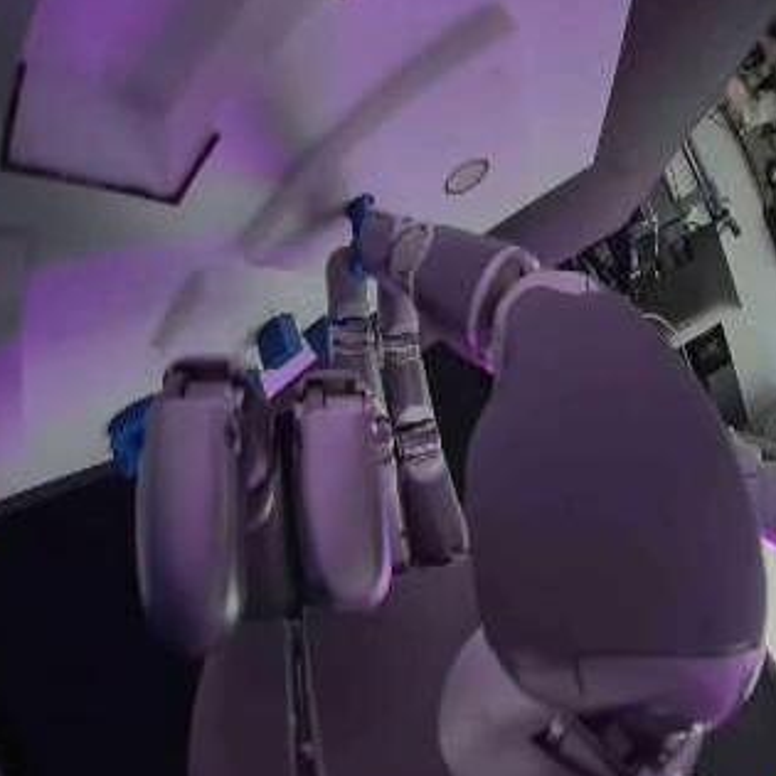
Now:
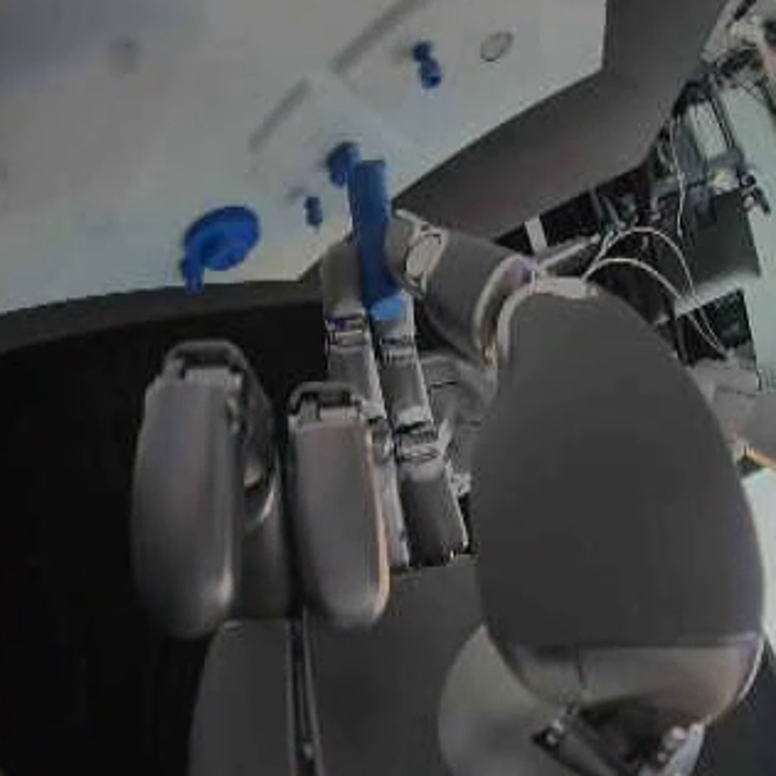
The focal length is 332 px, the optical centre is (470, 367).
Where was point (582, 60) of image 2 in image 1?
[572, 160]
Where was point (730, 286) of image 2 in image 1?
[710, 322]
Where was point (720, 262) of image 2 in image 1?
[699, 299]
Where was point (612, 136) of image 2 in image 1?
[595, 215]
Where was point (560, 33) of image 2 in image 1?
[549, 138]
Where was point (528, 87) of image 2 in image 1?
[507, 201]
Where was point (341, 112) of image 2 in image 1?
[265, 287]
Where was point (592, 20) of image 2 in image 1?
[589, 117]
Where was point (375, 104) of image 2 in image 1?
[310, 269]
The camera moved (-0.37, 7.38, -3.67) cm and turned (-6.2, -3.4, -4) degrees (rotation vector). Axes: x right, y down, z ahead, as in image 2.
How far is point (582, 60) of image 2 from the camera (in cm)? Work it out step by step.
Match in image 1: (572, 160)
Lens distortion: too large to triangulate
Depth ~ 21.4 cm
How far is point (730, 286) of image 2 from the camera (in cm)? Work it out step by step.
Match in image 1: (710, 322)
Lens distortion: too large to triangulate
Depth ~ 118.1 cm
